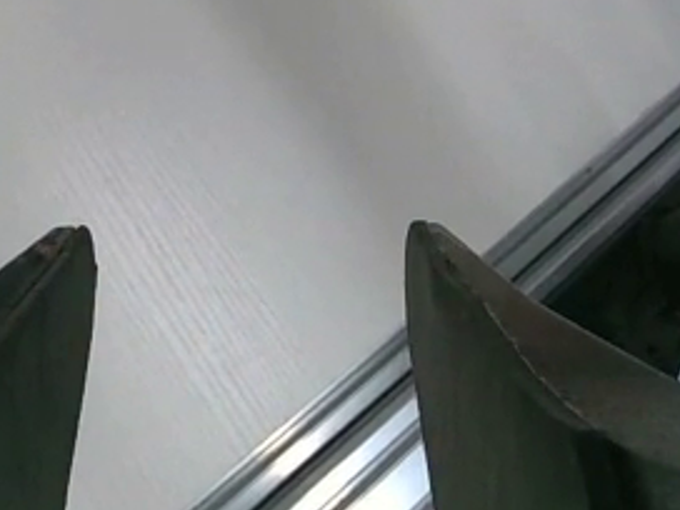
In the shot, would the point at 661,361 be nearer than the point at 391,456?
No

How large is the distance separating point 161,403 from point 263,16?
189mm

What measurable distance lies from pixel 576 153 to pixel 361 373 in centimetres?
18.3

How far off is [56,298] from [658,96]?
1.738ft

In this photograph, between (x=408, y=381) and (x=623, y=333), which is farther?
(x=623, y=333)

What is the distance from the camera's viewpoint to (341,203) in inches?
18.83

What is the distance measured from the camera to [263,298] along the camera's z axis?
0.453 meters

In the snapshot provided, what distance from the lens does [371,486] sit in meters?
0.469

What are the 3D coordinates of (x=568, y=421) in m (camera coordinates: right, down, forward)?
(0.017, 0.013, 0.080)

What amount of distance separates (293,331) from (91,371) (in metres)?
0.096

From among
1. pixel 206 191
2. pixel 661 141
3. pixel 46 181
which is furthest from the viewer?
pixel 661 141

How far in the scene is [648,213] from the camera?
0.559 meters

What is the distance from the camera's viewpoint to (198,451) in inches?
16.97

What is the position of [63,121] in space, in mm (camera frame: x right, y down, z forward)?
(-121, -58, 416)

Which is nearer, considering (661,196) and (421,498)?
(421,498)

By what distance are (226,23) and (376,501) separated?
23.3cm

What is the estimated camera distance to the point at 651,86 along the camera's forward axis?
1.927 ft

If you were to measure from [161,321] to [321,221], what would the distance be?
0.093 metres

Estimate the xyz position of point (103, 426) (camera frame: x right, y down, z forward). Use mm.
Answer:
(-99, 71, 412)

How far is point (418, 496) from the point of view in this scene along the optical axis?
1.578ft

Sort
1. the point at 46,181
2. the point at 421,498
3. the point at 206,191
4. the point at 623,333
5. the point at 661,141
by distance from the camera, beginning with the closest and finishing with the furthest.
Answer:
the point at 46,181 → the point at 206,191 → the point at 421,498 → the point at 623,333 → the point at 661,141

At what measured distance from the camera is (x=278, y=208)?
0.462 metres

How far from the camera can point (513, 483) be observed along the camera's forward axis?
0.093m
